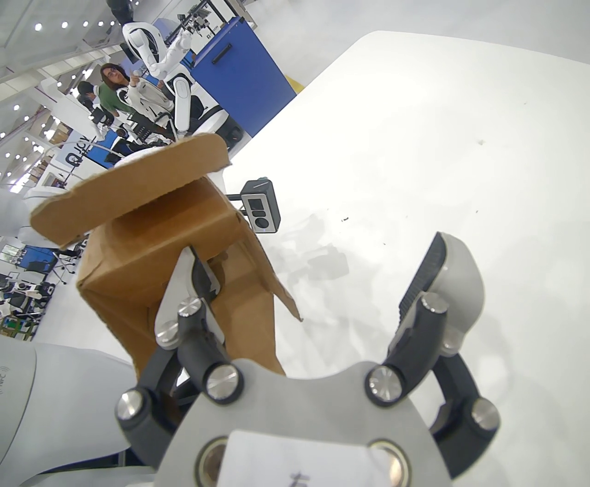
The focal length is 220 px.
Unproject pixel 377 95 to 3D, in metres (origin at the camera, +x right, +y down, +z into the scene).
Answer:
(0.154, -0.284, 0.449)

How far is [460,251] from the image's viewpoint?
83mm

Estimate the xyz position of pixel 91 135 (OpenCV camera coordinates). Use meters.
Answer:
(-3.748, -1.729, 3.570)

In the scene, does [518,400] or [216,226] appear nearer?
[216,226]

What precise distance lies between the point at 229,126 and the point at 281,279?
8.475ft

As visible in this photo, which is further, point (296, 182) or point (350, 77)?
point (350, 77)

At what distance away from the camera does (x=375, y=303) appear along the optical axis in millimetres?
273

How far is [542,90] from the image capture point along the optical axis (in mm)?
273

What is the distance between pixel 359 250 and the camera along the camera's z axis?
0.315m

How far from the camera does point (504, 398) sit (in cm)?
17.8

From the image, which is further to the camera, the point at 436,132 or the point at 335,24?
the point at 335,24

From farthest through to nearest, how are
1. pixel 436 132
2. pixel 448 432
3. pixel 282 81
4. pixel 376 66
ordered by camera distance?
1. pixel 282 81
2. pixel 376 66
3. pixel 436 132
4. pixel 448 432

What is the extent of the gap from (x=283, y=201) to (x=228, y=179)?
25.7 centimetres

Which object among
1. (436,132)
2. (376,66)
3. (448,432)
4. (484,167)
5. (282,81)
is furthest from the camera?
(282,81)

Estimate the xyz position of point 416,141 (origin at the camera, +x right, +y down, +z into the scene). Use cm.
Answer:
(18.0, -14.5, 34.6)

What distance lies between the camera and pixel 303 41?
2823 millimetres

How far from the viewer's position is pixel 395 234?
11.72 inches

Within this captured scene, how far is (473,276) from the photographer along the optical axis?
77 mm

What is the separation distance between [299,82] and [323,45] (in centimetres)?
61.6

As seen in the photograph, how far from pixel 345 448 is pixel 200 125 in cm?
288.8

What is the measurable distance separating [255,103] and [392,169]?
1.370 m

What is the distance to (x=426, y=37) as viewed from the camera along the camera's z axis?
0.454m

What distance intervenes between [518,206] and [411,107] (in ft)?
0.809
